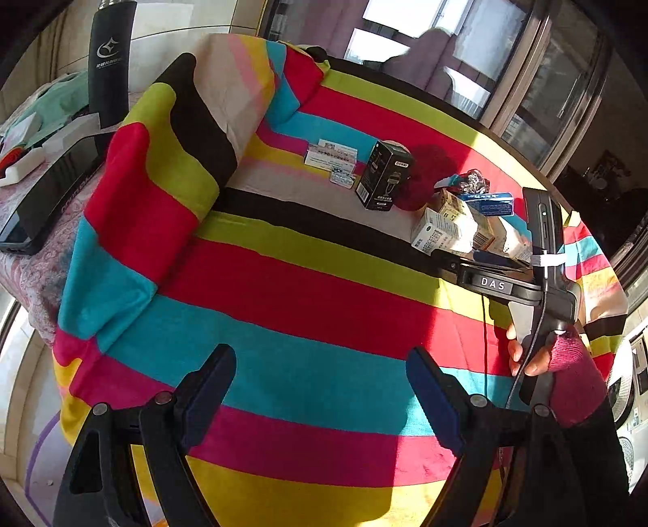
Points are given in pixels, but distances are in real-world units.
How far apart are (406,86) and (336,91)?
131mm

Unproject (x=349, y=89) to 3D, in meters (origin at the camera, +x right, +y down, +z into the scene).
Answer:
(0.050, -0.339, 0.350)

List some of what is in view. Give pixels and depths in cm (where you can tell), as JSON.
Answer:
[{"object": "dark tablet", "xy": [53, 190]}, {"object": "black bottle", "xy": [111, 61]}, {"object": "striped cloth", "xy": [283, 283], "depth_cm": 20.3}, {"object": "black box", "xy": [383, 176], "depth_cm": 26.6}]

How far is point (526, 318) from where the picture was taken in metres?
0.188

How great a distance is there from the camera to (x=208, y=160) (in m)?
0.188

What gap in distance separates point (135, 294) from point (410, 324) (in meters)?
0.225

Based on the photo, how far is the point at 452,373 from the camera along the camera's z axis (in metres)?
0.194

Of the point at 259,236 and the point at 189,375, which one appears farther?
the point at 259,236

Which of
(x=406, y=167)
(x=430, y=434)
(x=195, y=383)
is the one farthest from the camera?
(x=406, y=167)

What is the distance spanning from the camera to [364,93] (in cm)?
35.1

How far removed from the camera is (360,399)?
0.162m

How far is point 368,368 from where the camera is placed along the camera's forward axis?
0.179 m

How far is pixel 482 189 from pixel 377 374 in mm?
333

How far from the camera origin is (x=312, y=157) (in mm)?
323

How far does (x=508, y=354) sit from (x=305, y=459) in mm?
254

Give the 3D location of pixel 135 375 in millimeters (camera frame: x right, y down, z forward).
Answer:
(-124, 64, 124)

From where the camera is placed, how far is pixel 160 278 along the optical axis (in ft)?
0.507

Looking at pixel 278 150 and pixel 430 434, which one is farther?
pixel 278 150
